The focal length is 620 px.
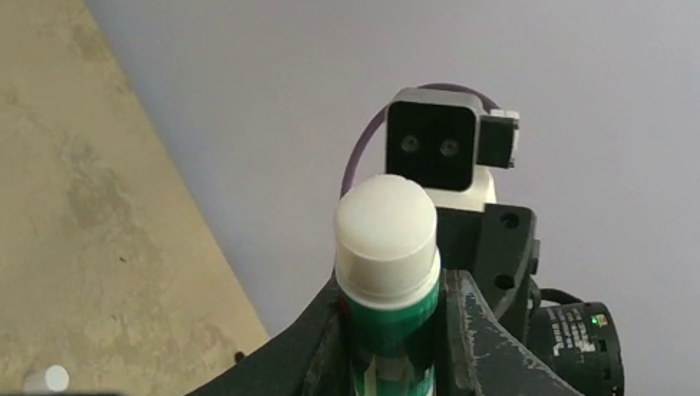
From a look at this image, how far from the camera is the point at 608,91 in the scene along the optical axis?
65.9 cm

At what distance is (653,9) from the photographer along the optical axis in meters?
0.624

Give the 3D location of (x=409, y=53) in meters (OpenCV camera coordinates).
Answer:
(0.070, -0.165, 0.700)

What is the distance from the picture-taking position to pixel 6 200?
52.4cm

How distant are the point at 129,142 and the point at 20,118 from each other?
13.4 centimetres

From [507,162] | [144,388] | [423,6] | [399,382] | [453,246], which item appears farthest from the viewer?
[423,6]

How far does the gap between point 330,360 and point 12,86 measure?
0.575 m

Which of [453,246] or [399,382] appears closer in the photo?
[399,382]

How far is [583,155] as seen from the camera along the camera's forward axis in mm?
685

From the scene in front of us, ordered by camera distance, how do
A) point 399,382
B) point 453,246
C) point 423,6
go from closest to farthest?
point 399,382 → point 453,246 → point 423,6

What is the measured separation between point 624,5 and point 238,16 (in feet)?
1.437

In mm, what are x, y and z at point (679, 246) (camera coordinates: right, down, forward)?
(391, 58, 686)

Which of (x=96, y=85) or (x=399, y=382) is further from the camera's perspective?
(x=96, y=85)

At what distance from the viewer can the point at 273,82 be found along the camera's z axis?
746 mm

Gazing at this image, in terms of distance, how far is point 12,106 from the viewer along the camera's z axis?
56.7 centimetres

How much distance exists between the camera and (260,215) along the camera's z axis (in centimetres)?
79.6

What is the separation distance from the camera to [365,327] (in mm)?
107

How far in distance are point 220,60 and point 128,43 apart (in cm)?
10.8

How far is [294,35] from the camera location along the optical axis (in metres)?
0.725

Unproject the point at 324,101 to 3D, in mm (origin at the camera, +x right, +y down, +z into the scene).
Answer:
(-27, -115, 738)

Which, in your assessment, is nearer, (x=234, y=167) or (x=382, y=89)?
(x=382, y=89)

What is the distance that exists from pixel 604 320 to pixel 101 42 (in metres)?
0.625

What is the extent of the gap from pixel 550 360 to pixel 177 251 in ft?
1.605
